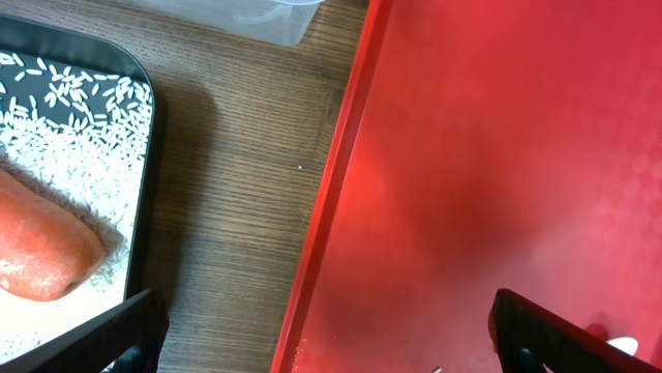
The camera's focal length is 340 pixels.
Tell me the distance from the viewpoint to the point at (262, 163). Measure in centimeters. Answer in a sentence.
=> Along the camera's viewing axis, the point at (262, 163) is 19 cm out.
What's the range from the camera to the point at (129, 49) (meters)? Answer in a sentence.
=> The point at (129, 49) sits 0.17 m from the camera.
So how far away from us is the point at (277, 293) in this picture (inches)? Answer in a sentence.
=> Relative to the camera, the point at (277, 293) sits at a depth of 8 in.
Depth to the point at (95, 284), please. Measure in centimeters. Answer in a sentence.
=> The point at (95, 284) lies at roughly 18 cm from the camera.
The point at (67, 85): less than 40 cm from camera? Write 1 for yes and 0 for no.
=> 1
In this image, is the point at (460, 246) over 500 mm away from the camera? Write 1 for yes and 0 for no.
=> 0
